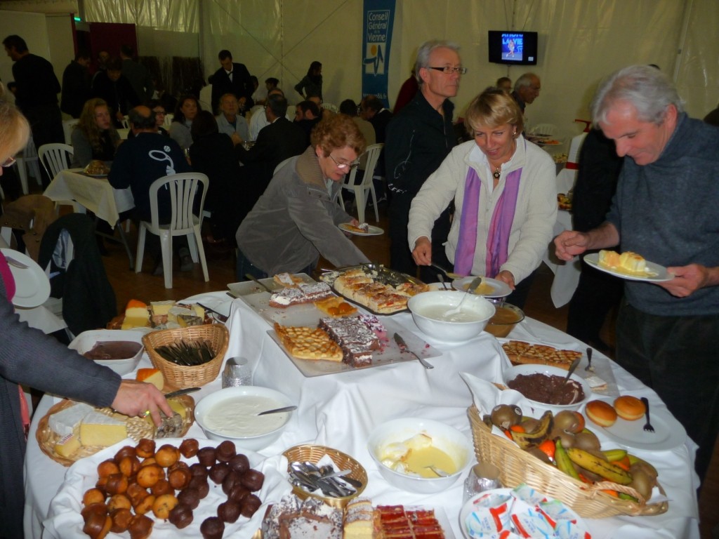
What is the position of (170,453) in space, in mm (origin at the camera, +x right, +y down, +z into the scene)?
(-479, 465, 1349)

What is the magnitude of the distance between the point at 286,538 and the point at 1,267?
1179 millimetres

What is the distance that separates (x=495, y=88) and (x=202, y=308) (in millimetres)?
1588

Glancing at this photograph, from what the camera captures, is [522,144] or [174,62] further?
[174,62]

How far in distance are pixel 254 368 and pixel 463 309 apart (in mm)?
743

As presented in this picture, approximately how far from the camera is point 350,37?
33.6ft

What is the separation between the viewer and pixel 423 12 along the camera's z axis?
8.98 meters

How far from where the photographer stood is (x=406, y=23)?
9.20 metres

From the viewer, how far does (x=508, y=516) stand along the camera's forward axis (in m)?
1.20

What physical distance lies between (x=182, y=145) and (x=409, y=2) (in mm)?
4870

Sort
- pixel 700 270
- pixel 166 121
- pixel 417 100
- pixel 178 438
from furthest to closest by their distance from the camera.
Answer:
pixel 166 121 → pixel 417 100 → pixel 700 270 → pixel 178 438

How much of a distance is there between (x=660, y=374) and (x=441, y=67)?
1.99m

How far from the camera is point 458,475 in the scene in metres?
1.37

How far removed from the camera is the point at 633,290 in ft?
6.89

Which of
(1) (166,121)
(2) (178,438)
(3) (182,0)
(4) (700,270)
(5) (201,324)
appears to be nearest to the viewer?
(2) (178,438)

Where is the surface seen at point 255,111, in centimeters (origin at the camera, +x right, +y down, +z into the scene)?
(-175, -265, 891)

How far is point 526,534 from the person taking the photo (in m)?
1.17

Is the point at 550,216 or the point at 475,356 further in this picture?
the point at 550,216

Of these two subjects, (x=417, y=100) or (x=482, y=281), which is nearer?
(x=482, y=281)

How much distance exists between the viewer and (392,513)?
1.26m

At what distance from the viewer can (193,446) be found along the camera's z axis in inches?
54.7

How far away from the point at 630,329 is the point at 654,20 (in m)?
6.26

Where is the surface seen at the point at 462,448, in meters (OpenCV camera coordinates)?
(0.28, 0.49, 1.47)
